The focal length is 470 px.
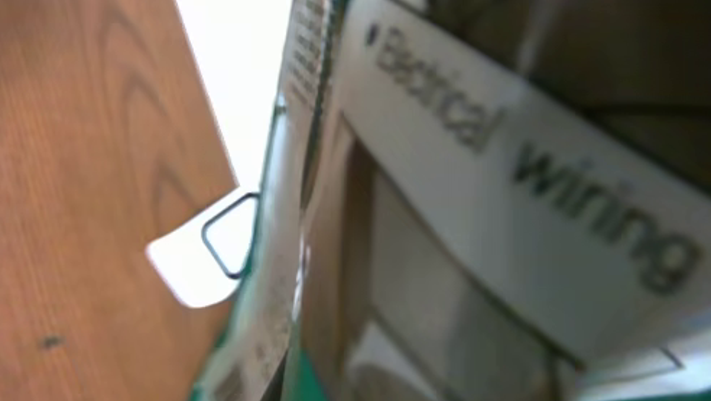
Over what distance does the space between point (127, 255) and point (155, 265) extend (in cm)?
3.2

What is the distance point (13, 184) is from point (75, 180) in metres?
0.055

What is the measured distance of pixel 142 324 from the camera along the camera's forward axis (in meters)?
0.484

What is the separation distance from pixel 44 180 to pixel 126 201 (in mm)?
83

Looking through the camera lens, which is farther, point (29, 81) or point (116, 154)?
point (116, 154)

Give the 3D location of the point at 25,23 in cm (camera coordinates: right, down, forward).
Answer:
(-33.9, -18.1, 46.1)

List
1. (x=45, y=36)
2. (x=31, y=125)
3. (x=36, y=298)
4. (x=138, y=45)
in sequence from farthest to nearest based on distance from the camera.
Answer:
(x=138, y=45), (x=45, y=36), (x=31, y=125), (x=36, y=298)

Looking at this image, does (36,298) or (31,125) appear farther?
(31,125)

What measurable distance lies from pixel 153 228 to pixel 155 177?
0.198ft

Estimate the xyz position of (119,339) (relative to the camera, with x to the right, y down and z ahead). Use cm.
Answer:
(-23.7, 13.9, 46.3)

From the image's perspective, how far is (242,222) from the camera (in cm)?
51.4

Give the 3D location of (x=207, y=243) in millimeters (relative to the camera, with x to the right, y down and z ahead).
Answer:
(-157, 46, 491)

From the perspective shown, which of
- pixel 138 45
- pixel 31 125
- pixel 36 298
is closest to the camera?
pixel 36 298

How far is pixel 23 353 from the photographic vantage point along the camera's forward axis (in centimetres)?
39.8

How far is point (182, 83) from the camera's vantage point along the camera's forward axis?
0.600 metres

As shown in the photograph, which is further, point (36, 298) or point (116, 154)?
point (116, 154)

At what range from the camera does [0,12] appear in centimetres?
44.5

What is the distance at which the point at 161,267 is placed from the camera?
50.3 centimetres

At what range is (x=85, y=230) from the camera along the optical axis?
1.514 feet

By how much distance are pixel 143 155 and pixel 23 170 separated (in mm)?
124

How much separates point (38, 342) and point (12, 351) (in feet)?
0.066

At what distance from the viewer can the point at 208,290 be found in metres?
0.489

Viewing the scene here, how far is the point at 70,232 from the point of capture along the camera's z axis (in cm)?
45.1
